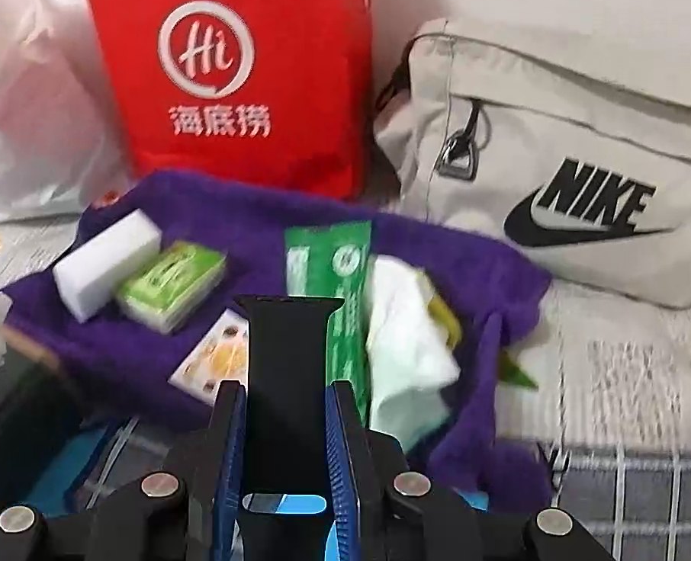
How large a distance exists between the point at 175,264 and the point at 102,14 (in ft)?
0.77

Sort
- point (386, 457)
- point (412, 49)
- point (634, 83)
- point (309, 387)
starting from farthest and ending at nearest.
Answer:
point (412, 49), point (634, 83), point (309, 387), point (386, 457)

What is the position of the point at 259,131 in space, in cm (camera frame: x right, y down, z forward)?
(-7.0, -12.6, 37.7)

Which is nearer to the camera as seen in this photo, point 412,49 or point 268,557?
point 268,557

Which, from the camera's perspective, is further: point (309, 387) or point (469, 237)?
point (469, 237)

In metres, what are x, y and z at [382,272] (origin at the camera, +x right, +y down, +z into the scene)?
(0.022, -0.005, 0.275)

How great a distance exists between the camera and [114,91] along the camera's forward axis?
1.240ft

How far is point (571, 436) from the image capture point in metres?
0.26

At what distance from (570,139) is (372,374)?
224 mm

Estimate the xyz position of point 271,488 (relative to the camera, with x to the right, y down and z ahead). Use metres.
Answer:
(-0.017, 0.053, 0.110)

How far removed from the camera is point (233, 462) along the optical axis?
89 mm

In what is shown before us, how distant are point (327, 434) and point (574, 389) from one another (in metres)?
0.24

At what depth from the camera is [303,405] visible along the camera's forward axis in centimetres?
12.1

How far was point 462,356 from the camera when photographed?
11.42 inches

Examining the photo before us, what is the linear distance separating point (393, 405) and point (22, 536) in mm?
185

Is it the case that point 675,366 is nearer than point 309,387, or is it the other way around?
point 309,387

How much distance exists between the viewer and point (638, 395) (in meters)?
0.28

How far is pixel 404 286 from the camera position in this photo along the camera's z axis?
26.0cm

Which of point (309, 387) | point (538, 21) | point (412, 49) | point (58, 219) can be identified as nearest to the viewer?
point (309, 387)

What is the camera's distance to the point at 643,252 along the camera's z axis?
0.32 meters

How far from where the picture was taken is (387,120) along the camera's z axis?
38.5 cm

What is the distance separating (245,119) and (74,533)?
360mm

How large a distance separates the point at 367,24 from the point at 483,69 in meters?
0.12
